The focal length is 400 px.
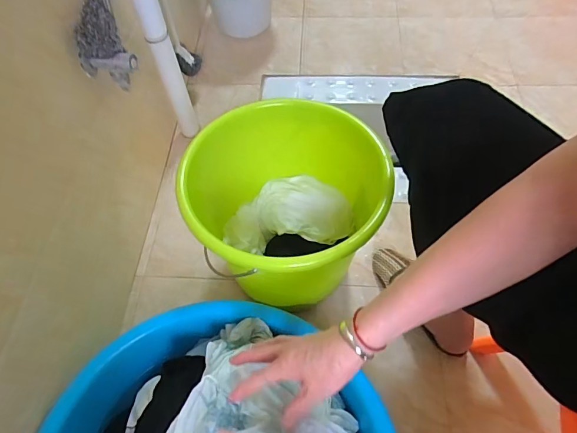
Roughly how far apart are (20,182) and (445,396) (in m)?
0.752

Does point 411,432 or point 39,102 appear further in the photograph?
point 411,432

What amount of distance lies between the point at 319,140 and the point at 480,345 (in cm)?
46.4

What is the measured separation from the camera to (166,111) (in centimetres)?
94.1

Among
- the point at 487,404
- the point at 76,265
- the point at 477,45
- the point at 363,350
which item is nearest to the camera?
the point at 363,350

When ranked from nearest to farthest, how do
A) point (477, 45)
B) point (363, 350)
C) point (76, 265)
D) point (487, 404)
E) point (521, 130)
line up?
point (363, 350) → point (521, 130) → point (76, 265) → point (487, 404) → point (477, 45)

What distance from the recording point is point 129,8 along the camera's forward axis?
2.401 ft

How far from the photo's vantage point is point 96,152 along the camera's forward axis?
68.3 centimetres

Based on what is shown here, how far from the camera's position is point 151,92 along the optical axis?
2.823 ft

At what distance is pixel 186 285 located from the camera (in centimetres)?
82.2

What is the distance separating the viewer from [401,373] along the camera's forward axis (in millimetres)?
728

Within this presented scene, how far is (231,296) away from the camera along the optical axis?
815mm

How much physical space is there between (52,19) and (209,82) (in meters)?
0.636

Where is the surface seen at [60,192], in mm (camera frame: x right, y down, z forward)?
(-341, -36, 596)

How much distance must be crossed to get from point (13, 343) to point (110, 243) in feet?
0.808

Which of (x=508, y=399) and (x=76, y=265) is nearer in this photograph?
(x=76, y=265)

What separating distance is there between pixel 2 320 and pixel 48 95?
30.7cm

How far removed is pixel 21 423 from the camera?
1.755 ft

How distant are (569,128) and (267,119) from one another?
0.933 m

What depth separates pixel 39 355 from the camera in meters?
0.561

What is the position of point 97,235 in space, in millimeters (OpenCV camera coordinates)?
(-330, 32, 691)

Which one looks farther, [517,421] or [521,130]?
[517,421]

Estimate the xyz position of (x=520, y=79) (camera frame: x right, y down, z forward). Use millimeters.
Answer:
(649, -383, 1117)
